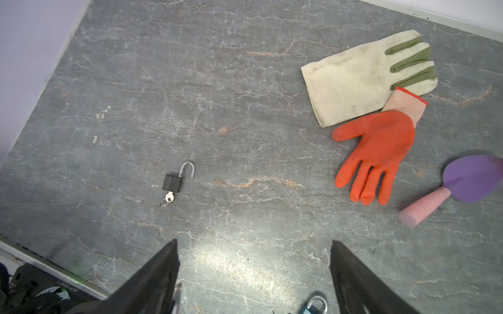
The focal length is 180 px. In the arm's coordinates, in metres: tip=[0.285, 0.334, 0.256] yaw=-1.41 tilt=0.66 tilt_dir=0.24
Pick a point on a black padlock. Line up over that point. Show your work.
Black padlock: at (173, 180)
Where the gripper would land: (260, 205)
Error right in the image ≈ -0.166 m
Error up in the image ≈ 0.043 m
Image right, in the arm's axes = (cos(yaw), sin(yaw)) = (cos(-1.41), sin(-1.41)) = (0.160, -0.987)
Image up, in the arm's axes = (-sin(yaw), cos(yaw)) = (0.987, 0.160)
Move = error right * image right + error up * image up = -0.166 * (0.160, -0.987) + 0.043 * (0.987, 0.160) = (0.016, 0.171) m
New position = tip + move = (0.285, 0.334) + (0.016, 0.171) = (0.301, 0.505) m
Distance to move = sqrt(0.016^2 + 0.171^2) = 0.172 m
Lined up already (within 0.02 m)? 0.172 >= 0.02, so no
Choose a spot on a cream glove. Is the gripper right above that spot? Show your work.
Cream glove: at (354, 81)
Where the gripper would land: (260, 205)
Error right in the image ≈ 0.189 m
Error up in the image ≈ 0.226 m
Image right, in the arm's axes = (cos(yaw), sin(yaw)) = (cos(-1.41), sin(-1.41)) = (0.160, -0.987)
Image up, in the arm's axes = (-sin(yaw), cos(yaw)) = (0.987, 0.160)
Move = error right * image right + error up * image up = 0.189 * (0.160, -0.987) + 0.226 * (0.987, 0.160) = (0.253, -0.150) m
New position = tip + move = (0.285, 0.334) + (0.253, -0.150) = (0.538, 0.184) m
Distance to move = sqrt(0.253^2 + (-0.150)^2) = 0.294 m
Lined up (within 0.02 m)? 0.294 >= 0.02, so no
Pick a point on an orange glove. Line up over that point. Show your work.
Orange glove: at (381, 146)
Where the gripper would land: (260, 205)
Error right in the image ≈ 0.220 m
Error up in the image ≈ 0.099 m
Image right, in the arm's axes = (cos(yaw), sin(yaw)) = (cos(-1.41), sin(-1.41)) = (0.160, -0.987)
Image up, in the arm's axes = (-sin(yaw), cos(yaw)) = (0.987, 0.160)
Move = error right * image right + error up * image up = 0.220 * (0.160, -0.987) + 0.099 * (0.987, 0.160) = (0.133, -0.201) m
New position = tip + move = (0.285, 0.334) + (0.133, -0.201) = (0.418, 0.133) m
Distance to move = sqrt(0.133^2 + (-0.201)^2) = 0.241 m
Lined up already (within 0.02 m)? 0.241 >= 0.02, so no
